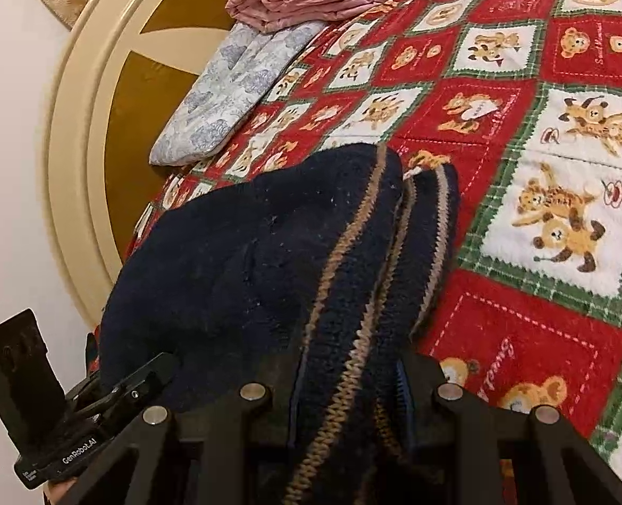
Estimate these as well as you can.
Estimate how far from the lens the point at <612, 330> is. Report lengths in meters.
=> Looks like 0.083 meters.
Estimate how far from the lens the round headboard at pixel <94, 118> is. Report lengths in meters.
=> Looks like 0.612 meters.
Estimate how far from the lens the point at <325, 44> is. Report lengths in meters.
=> Looks like 0.485 meters.
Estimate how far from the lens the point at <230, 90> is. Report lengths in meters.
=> Looks like 0.584 meters.
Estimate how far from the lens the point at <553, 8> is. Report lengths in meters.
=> Looks like 0.174 meters.
